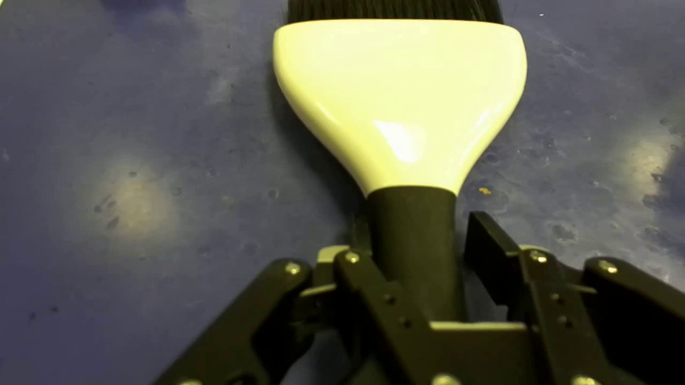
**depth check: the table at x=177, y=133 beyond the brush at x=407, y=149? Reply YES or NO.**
YES

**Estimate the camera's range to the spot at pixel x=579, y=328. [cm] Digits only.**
9

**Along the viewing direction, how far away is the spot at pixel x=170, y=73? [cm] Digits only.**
24

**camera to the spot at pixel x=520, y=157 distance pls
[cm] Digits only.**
20

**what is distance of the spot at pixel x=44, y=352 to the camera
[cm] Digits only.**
15

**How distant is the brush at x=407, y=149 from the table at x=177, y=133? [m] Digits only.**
0.13

